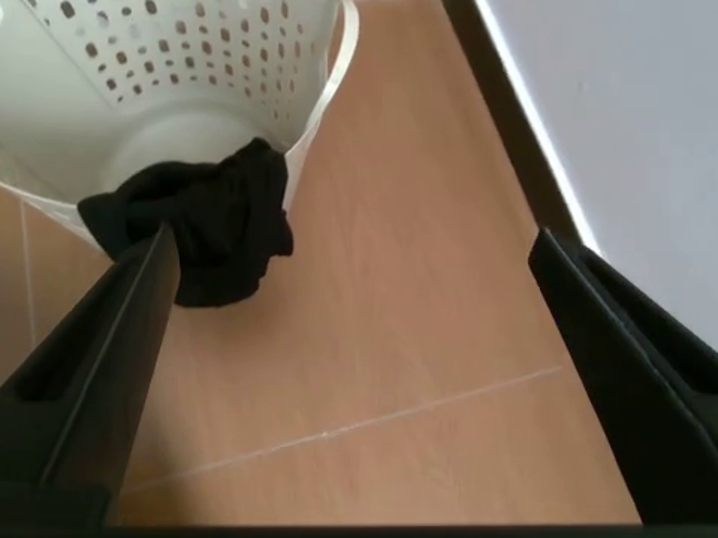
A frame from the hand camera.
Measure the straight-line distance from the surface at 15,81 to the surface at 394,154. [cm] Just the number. 56.1
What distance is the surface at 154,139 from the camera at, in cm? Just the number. 78.2
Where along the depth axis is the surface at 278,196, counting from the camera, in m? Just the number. 0.430
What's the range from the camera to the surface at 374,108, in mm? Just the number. 874
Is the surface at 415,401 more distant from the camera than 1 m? no
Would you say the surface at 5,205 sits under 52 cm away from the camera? no
